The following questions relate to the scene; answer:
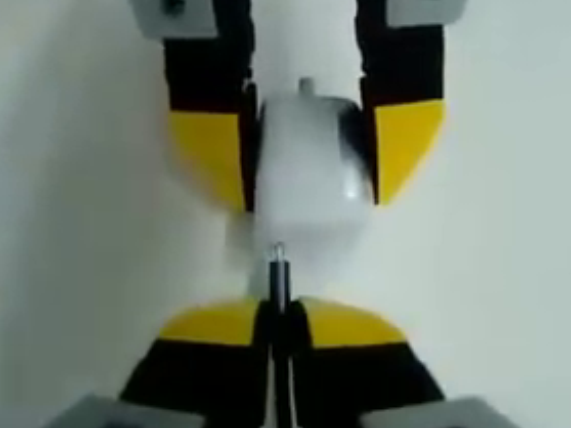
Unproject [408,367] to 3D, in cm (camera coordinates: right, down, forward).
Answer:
(2.5, 3.2, 8.2)

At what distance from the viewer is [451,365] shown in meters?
0.142

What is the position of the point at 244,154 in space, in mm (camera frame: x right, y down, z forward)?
(-13, -19, 135)

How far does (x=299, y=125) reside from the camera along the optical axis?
0.137m

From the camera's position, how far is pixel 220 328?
0.323ft

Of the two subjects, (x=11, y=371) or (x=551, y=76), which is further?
(x=551, y=76)

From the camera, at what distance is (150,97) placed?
0.570 ft

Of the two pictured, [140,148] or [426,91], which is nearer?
[426,91]

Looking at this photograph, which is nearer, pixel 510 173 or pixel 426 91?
pixel 426 91

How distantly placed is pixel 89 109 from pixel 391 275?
13.9 centimetres

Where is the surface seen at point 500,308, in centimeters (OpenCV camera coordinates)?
(8.3, 4.1, 15.3)

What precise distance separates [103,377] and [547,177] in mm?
205

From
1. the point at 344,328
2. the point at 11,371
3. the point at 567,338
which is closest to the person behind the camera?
the point at 344,328

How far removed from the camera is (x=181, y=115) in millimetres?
123

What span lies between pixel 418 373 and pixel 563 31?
0.279 m

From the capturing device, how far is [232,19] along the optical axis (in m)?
0.106

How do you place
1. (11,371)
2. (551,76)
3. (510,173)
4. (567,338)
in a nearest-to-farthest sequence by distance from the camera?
(11,371) → (567,338) → (510,173) → (551,76)

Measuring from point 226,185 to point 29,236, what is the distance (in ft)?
0.255

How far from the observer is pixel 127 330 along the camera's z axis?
5.29 inches

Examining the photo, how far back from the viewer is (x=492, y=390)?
0.455 feet

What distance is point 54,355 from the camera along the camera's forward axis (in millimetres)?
126

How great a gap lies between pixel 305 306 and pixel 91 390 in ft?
0.251

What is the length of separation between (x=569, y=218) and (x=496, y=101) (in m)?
0.072
